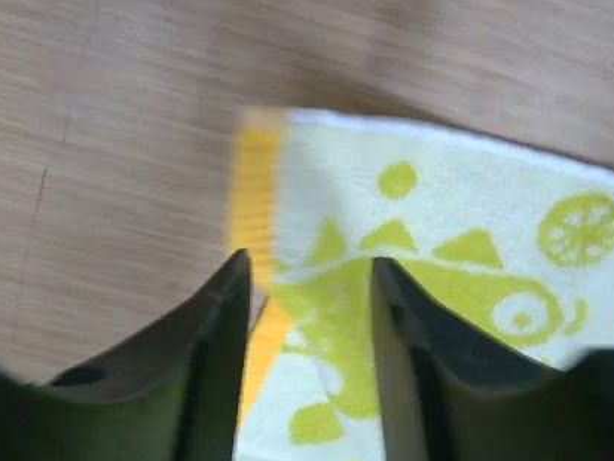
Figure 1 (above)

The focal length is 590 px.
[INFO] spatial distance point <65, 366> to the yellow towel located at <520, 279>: 0.213 m
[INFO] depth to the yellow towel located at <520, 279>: 0.235 m
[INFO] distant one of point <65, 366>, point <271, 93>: point <65, 366>
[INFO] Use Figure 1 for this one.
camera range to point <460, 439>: 0.061 m
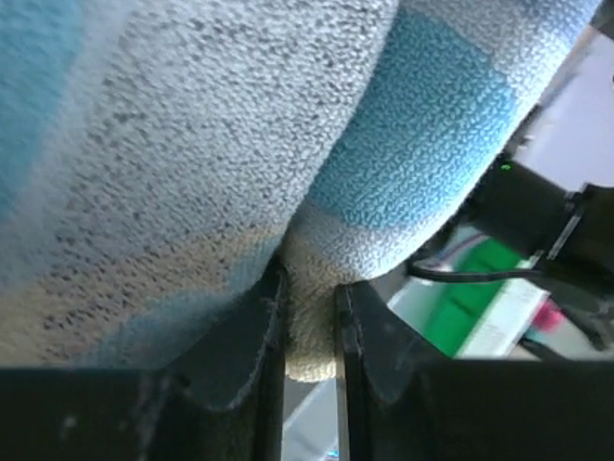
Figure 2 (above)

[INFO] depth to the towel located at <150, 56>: 0.079 m
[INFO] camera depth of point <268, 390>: 0.083 m
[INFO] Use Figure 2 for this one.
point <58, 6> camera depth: 0.065 m
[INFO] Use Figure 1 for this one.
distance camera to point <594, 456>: 0.039 m
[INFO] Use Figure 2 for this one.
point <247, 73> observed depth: 0.091 m
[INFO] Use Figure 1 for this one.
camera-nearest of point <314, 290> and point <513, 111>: point <513, 111>
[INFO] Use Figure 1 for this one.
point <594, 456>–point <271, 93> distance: 0.171 m
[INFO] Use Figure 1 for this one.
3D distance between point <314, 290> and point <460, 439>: 0.185 m
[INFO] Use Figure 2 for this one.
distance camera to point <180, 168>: 0.094 m
